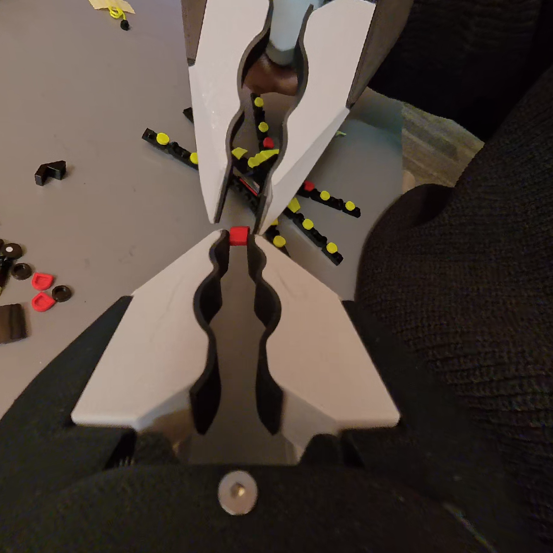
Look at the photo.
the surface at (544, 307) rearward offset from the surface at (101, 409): 10 cm
